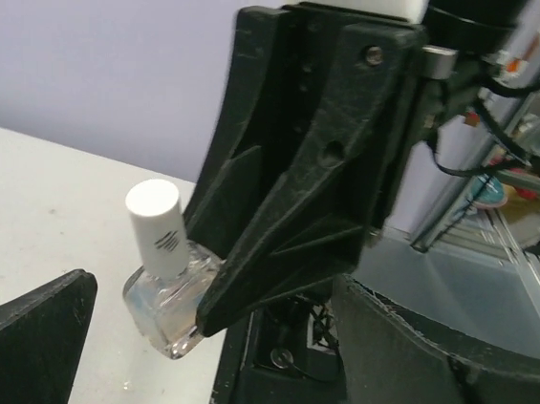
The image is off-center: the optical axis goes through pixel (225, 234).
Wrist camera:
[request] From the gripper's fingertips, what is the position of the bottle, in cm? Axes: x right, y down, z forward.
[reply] (-1.4, 0.0, -1.1)
